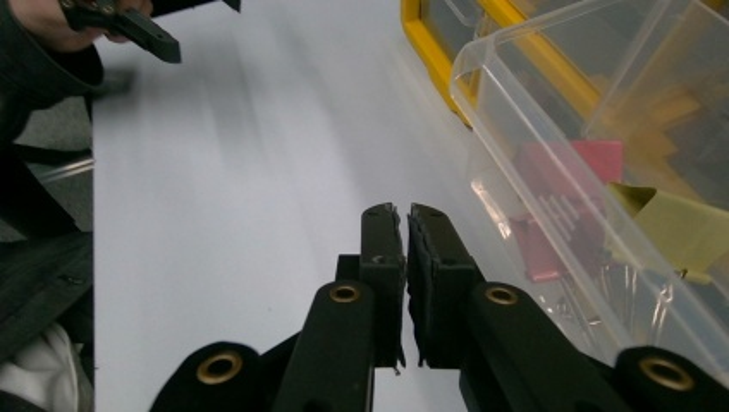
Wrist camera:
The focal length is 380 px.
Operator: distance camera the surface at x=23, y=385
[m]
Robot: 0.305 m.
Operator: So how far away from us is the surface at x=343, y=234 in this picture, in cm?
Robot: 30.4 cm or so.
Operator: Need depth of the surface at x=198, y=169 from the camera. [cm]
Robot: 34.9 cm or so.
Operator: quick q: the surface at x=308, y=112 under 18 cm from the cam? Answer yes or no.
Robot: No
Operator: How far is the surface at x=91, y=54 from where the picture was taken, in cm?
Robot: Looks like 36.7 cm.
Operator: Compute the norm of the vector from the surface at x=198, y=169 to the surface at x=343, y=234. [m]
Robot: Best guess: 0.156 m.
